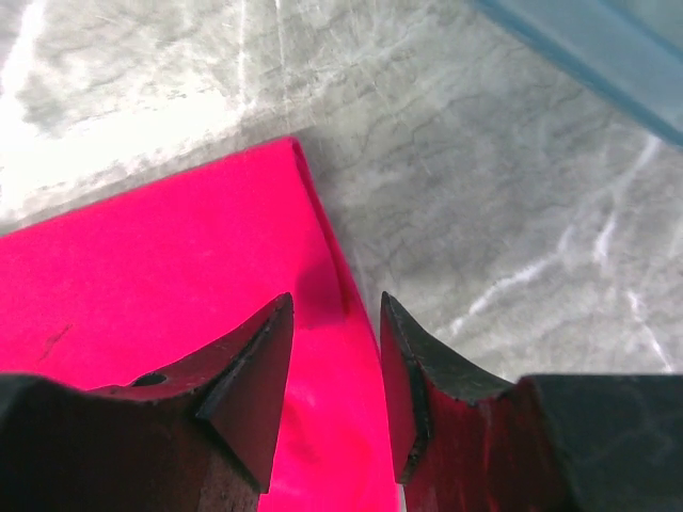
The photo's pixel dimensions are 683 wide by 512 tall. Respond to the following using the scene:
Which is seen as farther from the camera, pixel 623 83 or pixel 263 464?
pixel 623 83

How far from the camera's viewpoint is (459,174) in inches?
5.90

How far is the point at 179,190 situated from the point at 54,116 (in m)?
0.045

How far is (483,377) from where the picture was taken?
0.078m

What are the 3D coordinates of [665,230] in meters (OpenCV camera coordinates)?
(0.123, -0.009, 0.162)

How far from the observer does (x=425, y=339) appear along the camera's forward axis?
100 mm

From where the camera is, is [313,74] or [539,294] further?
[539,294]

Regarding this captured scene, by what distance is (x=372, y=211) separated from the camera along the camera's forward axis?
0.154m

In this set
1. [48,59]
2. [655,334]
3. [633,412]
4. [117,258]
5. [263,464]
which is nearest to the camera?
[633,412]

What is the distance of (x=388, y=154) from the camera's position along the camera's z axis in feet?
0.479

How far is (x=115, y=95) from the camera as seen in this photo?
13.5 cm

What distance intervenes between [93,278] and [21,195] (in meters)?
0.037

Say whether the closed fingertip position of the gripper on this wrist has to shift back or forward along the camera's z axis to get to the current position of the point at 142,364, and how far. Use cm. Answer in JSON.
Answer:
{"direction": "forward", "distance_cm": 1.9}

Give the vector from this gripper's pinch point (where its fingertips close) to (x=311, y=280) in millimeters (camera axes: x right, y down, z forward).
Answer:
(-9, -8, 10)

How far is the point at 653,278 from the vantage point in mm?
170

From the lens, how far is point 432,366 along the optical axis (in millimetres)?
84

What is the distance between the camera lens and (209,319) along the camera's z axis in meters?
0.164

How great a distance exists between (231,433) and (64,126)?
12.2cm

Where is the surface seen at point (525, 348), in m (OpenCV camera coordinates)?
(0.076, 0.041, 0.180)

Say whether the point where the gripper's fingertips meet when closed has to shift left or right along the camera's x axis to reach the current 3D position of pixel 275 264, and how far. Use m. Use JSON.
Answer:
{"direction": "left", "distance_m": 0.022}

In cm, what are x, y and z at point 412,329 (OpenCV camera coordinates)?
(1.6, 1.9, 10.9)

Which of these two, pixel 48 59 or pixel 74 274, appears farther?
pixel 74 274

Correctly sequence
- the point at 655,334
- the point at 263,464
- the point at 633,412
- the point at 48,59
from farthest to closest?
the point at 655,334 > the point at 48,59 > the point at 263,464 > the point at 633,412

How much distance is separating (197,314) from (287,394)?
0.166 feet

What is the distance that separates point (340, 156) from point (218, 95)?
45mm

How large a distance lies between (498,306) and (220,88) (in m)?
0.133

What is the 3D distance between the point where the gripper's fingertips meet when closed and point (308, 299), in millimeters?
17
